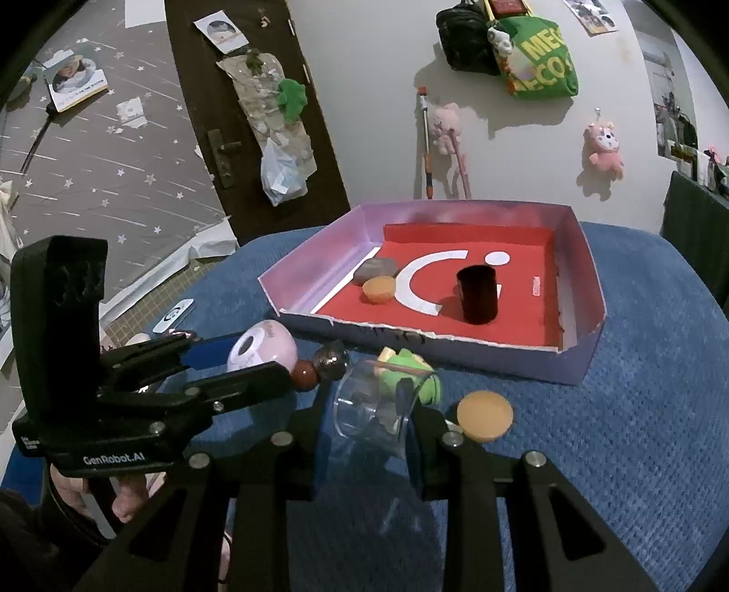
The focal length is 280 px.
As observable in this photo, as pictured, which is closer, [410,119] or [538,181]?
[538,181]

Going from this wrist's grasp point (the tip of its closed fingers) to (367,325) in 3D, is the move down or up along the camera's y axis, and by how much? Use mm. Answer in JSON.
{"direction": "up", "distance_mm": 29}

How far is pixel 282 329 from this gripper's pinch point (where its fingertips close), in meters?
0.06

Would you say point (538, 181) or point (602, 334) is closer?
point (602, 334)

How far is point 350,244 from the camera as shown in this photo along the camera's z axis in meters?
0.42

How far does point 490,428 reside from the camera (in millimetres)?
150

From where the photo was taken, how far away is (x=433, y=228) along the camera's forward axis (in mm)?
379

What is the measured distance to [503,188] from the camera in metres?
1.14

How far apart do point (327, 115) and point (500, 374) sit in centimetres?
164.6

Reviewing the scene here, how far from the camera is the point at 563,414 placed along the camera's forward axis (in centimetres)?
15.1

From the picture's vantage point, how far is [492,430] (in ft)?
0.49

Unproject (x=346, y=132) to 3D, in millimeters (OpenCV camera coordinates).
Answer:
(-105, -1027, 1321)

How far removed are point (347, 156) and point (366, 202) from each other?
0.31 meters

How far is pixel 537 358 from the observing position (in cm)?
16.3

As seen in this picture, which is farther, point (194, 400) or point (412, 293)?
point (412, 293)

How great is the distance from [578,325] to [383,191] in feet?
4.85

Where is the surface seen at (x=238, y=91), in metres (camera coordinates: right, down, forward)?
(-0.543, -0.965, 0.814)

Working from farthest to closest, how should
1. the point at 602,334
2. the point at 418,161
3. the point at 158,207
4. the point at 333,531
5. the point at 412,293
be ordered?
1. the point at 418,161
2. the point at 158,207
3. the point at 412,293
4. the point at 602,334
5. the point at 333,531

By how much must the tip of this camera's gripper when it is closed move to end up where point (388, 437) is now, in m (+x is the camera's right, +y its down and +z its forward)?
(0.007, 0.008, -0.034)

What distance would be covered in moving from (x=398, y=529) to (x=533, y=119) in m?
1.41

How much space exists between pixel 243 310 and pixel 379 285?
218 mm

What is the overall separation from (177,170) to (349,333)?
92.1 centimetres

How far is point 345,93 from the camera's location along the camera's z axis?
3.773 feet

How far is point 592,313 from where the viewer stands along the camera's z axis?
151 millimetres

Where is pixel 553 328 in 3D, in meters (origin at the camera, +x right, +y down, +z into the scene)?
(0.167, 0.011, 0.208)

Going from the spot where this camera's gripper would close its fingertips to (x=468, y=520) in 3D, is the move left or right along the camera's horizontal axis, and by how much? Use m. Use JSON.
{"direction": "right", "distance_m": 0.022}

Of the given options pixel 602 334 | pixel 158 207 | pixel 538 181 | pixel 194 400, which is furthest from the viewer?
pixel 538 181
